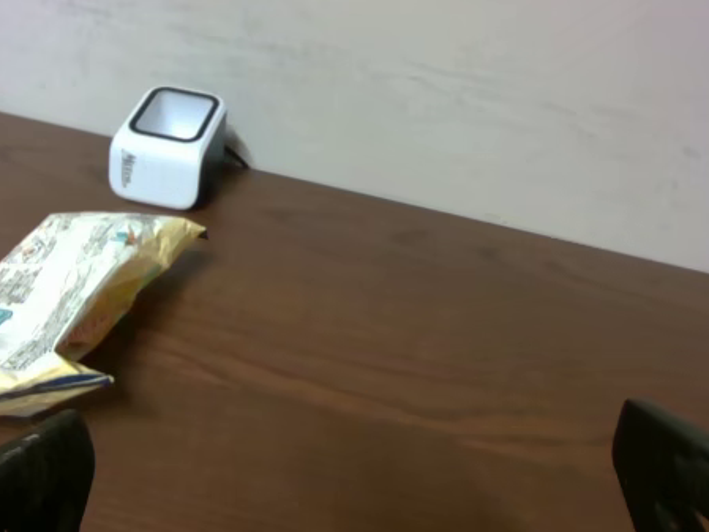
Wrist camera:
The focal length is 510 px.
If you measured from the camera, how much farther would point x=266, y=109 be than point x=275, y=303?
My estimate is 0.187m.

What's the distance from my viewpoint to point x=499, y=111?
That's 0.560m.

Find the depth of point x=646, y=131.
About 0.551m.

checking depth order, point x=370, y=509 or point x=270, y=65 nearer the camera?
Should be point x=370, y=509.

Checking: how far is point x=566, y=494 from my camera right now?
Point x=566, y=494 sits about 0.301m away.

